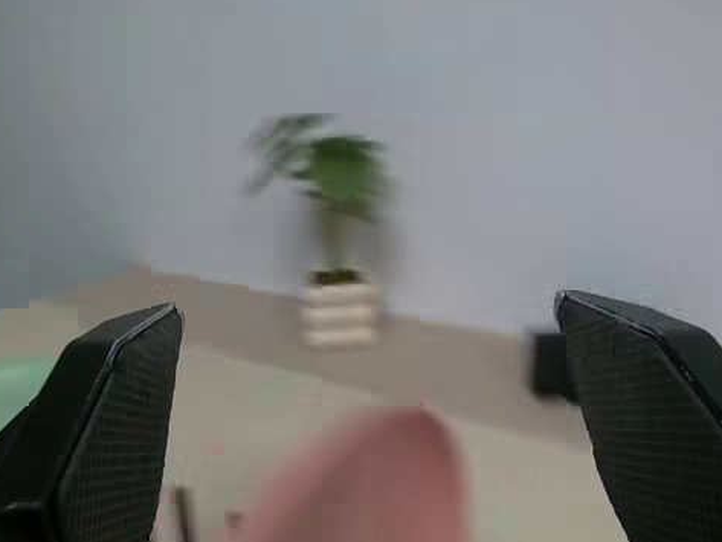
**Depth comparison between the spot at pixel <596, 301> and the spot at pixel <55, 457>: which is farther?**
spot at pixel <596, 301>

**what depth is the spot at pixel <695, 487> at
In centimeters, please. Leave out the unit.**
7.0

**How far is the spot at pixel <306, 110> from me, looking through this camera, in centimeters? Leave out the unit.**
78.6

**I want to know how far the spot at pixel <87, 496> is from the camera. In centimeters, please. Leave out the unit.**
6.1

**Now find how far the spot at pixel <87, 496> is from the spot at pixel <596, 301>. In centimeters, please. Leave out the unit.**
7.7

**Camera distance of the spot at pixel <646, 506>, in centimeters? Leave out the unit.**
7.9

